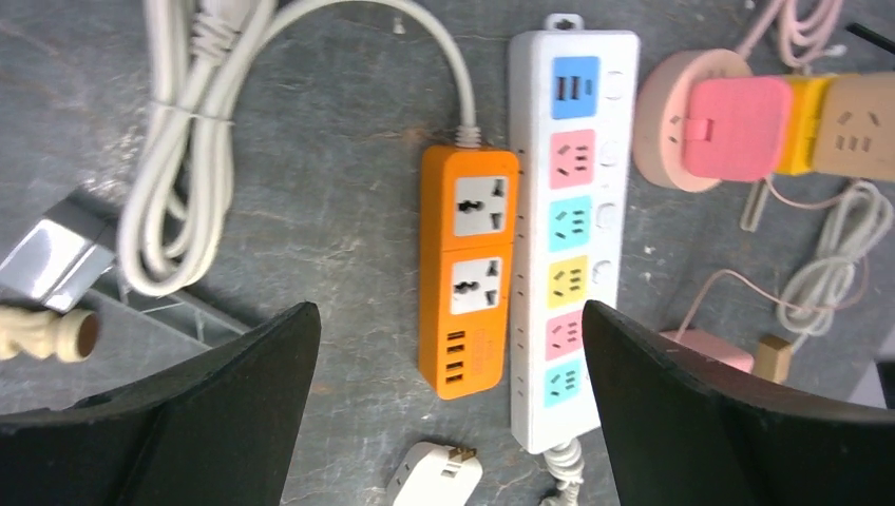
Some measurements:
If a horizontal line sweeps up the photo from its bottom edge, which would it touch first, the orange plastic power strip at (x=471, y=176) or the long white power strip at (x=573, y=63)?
the orange plastic power strip
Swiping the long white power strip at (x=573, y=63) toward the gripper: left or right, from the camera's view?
left
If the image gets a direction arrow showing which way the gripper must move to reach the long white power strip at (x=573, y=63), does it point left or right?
right
